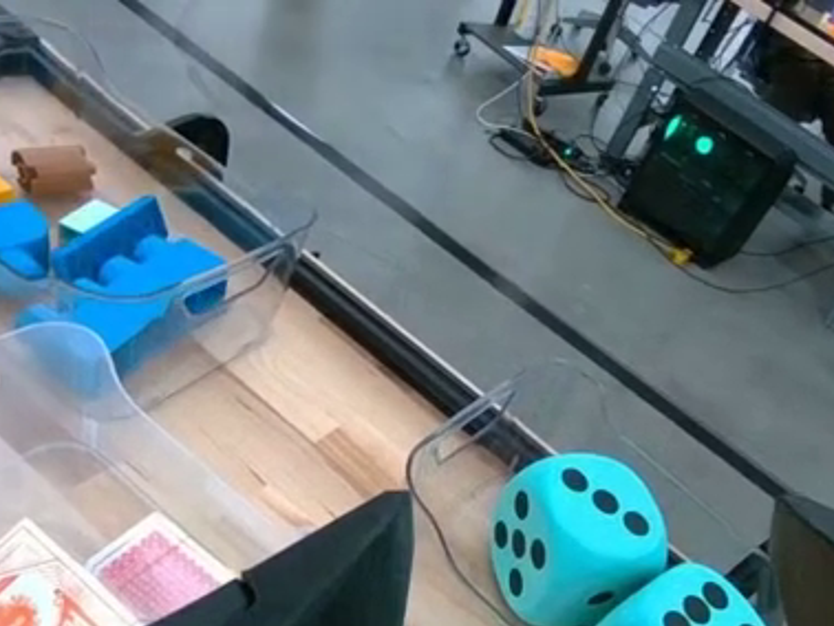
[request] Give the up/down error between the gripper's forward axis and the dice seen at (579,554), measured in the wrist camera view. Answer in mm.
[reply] 162 millimetres down.
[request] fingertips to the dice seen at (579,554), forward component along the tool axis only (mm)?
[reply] About 242 millimetres.
